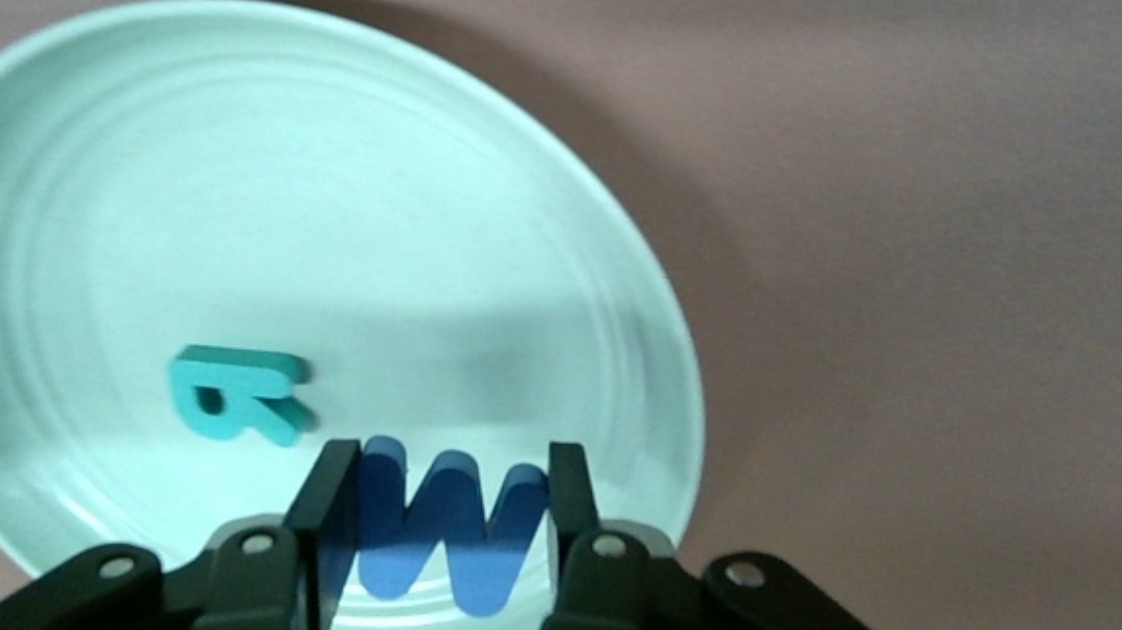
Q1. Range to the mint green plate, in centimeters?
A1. 18.8 centimetres.

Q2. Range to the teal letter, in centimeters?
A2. 19.7 centimetres.

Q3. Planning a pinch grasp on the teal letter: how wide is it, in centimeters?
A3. 3.2 centimetres.

